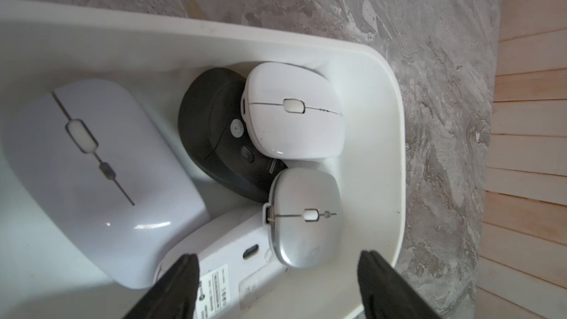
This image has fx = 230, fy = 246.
Prompt: Is 4.5 cm more than the distance from the fingertips to the white mouse at pixel (290,104)? True or false?
Response: false

